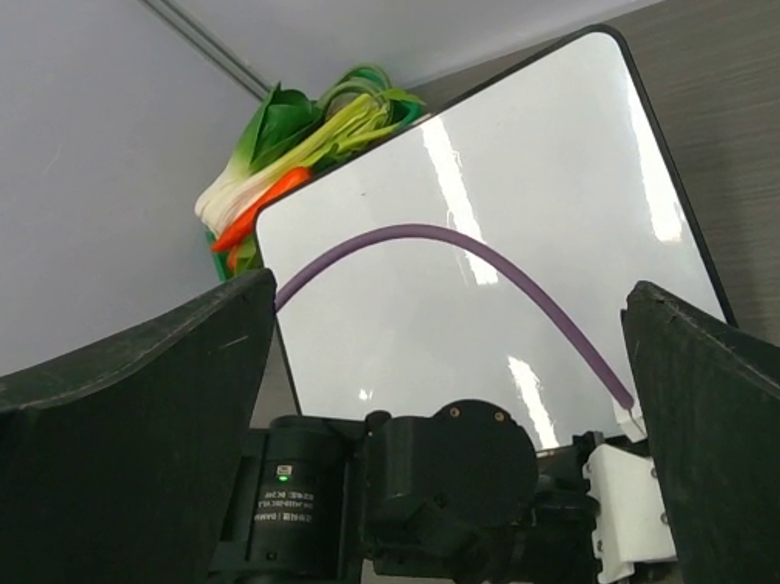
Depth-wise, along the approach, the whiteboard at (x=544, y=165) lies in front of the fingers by 24.5 cm.
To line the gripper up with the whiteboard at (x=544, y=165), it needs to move 6.8 cm to the right.
